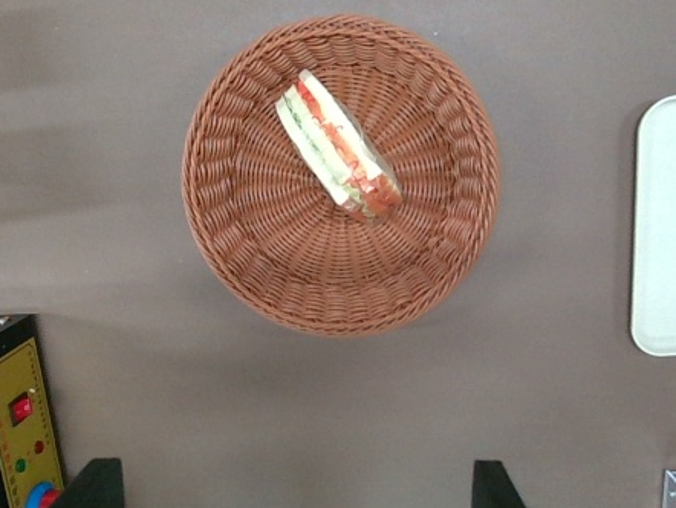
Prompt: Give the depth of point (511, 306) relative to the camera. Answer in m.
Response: 0.624 m.

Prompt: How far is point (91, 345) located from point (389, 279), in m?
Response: 0.339 m.

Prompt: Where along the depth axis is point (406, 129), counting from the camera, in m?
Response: 0.576 m.

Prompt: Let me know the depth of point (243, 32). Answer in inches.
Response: 22.8 in.

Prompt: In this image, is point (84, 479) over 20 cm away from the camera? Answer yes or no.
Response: No.

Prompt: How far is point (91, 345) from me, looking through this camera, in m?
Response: 0.657 m.

